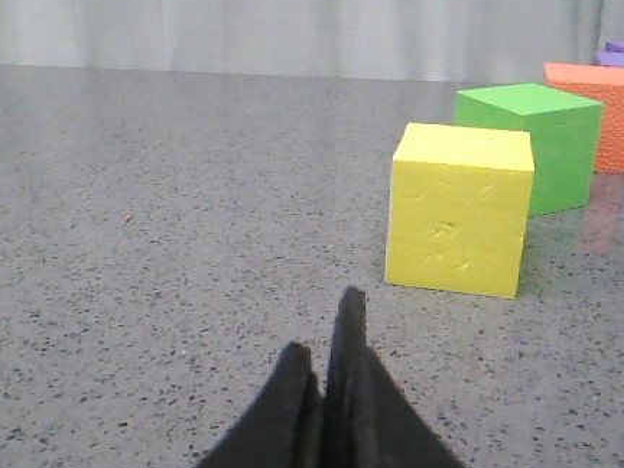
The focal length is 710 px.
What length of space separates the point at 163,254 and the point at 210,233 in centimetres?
3.4

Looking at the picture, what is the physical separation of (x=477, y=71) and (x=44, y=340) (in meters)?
0.571

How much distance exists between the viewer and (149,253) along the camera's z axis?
359mm

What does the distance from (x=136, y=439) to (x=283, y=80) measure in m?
0.550

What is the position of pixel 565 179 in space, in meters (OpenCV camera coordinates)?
(0.147, -0.031, 0.407)

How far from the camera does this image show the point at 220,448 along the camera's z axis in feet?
0.283

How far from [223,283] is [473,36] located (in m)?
0.496

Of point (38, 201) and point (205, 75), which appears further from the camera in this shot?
point (205, 75)

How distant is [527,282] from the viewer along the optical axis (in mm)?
334

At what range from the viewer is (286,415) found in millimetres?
96

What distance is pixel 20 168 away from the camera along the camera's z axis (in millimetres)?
475

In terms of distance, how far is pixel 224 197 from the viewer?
17.02 inches

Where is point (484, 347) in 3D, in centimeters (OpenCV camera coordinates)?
(7.0, 4.6, 28.4)

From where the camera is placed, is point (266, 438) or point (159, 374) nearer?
point (266, 438)

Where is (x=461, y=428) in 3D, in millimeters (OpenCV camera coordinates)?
(51, 66, 239)

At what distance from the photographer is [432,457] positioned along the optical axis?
0.276 feet

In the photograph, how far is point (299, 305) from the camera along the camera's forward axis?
31.2 centimetres

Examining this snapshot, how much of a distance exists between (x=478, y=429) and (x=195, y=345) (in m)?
0.114

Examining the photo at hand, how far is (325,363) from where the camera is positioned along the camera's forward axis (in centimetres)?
27.7

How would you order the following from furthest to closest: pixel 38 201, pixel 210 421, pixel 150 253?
pixel 38 201 → pixel 150 253 → pixel 210 421

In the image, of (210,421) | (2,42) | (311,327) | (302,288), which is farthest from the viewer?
(2,42)

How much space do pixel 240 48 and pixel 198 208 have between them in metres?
0.380

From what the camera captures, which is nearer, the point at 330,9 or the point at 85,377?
the point at 85,377
